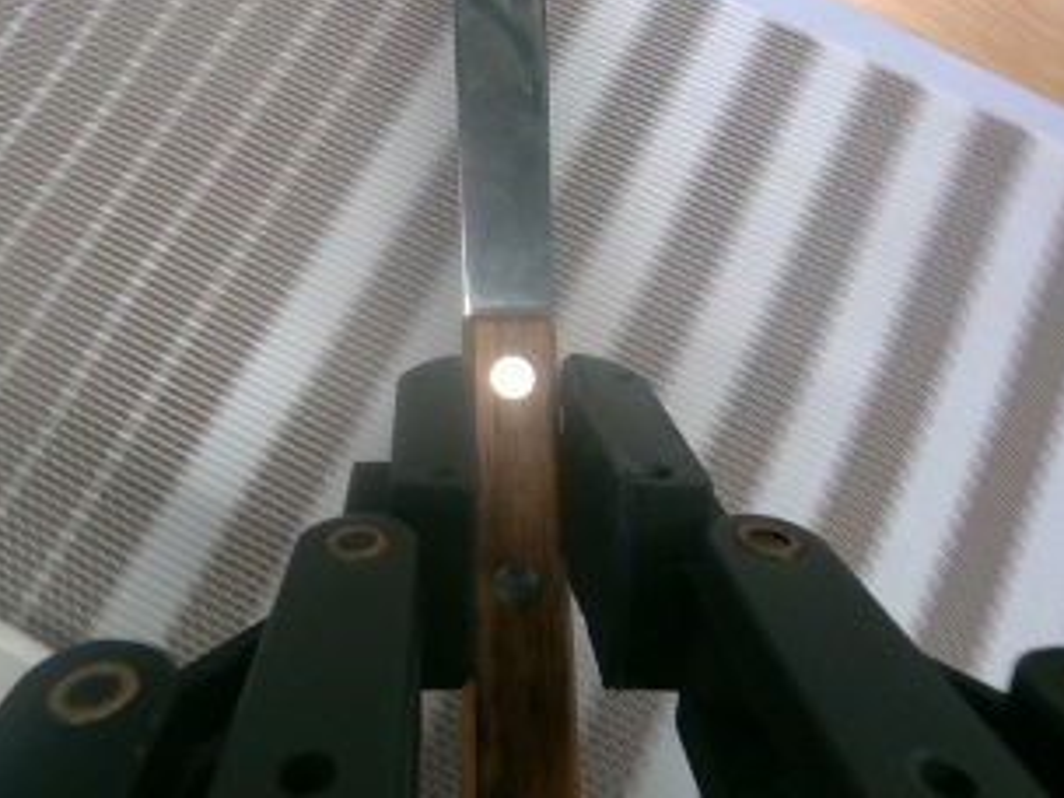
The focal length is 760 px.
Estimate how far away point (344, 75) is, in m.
0.148
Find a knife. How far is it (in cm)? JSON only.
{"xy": [516, 754], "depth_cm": 8.4}
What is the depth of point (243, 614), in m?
0.126
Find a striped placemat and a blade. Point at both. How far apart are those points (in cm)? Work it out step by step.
Striped placemat: pixel (85, 211), depth ~ 14.0 cm
Blade: pixel (512, 71), depth ~ 9.6 cm
Offset across the image ~ 7.5 cm
Depth offset = 14.0 - 9.6 = 4.4 cm
Total distance = sqrt(offset across the image**2 + depth offset**2) = sqrt(7.5**2 + 4.4**2) = 8.7 cm
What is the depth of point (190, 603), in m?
0.125
